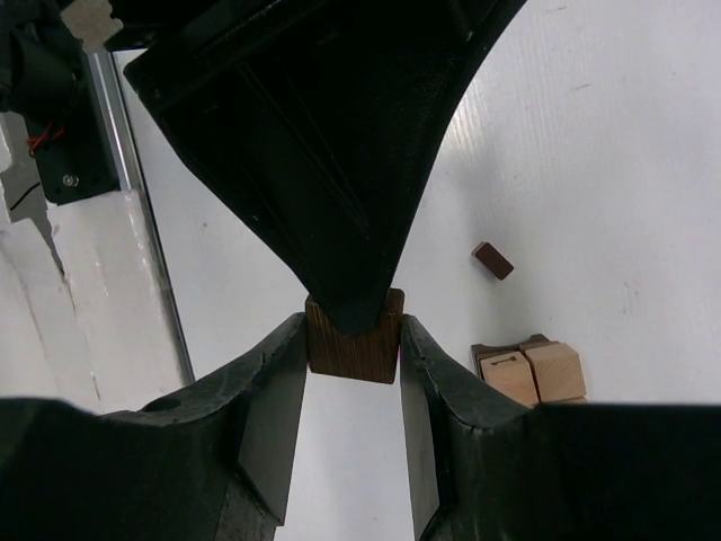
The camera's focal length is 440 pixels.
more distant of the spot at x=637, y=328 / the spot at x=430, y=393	spot at x=637, y=328
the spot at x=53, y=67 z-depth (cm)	36.3
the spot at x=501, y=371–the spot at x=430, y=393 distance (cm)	23.9
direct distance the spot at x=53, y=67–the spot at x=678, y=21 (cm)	50.2
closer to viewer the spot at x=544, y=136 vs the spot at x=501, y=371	spot at x=501, y=371
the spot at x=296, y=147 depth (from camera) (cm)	9.9
